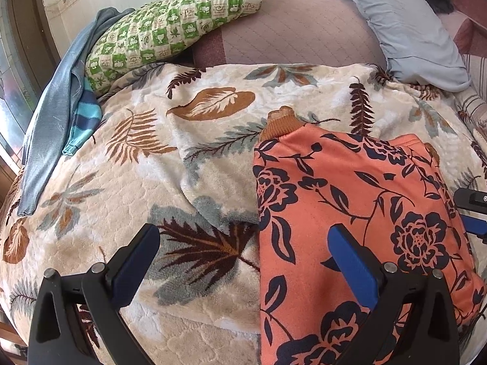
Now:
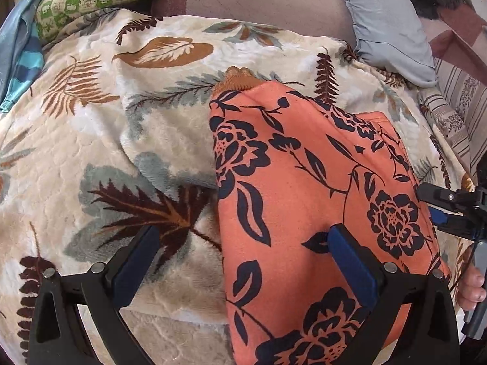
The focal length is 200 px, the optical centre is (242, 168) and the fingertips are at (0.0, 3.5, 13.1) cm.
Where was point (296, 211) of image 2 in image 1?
[317, 236]
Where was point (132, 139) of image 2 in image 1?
[191, 185]
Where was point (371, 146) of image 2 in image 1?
[402, 171]
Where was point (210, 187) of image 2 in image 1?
[254, 222]
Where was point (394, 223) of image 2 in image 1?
[419, 244]
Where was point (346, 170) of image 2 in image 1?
[372, 197]
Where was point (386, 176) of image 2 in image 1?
[416, 197]
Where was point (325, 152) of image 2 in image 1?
[350, 185]
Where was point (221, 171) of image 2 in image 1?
[261, 209]
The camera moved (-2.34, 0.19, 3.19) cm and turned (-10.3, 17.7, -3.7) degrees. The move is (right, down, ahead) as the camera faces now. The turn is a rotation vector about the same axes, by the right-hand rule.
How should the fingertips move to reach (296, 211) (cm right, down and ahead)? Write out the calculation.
Match in image 1: (317, 236)
Lens distortion: too large to triangulate
Estimated depth ≈ 11.1 cm
Right of the camera ≈ 3.1 cm
Down from the camera ≈ 2.5 cm
From the fingertips = (right, down, depth) - fingertips = (3.1, 2.5, 11.1) - (0.0, 3.5, 13.1) = (3.1, -1.0, -2.0) cm
Would closing now pinch that exact spot? maybe
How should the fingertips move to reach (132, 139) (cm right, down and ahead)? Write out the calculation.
Match in image 1: (191, 185)
Lens distortion: too large to triangulate
Estimated depth ≈ 16.7 cm
Right of the camera ≈ -10.3 cm
Down from the camera ≈ -2.8 cm
From the fingertips = (right, down, depth) - fingertips = (-10.3, -2.8, 16.7) - (0.0, 3.5, 13.1) = (-10.3, -6.3, 3.6) cm
Would closing now pinch that exact spot? no
